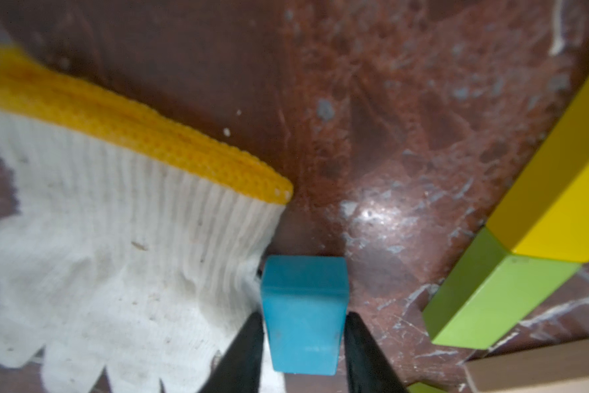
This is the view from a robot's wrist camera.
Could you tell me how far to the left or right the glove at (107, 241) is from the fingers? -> left by 2.5 in
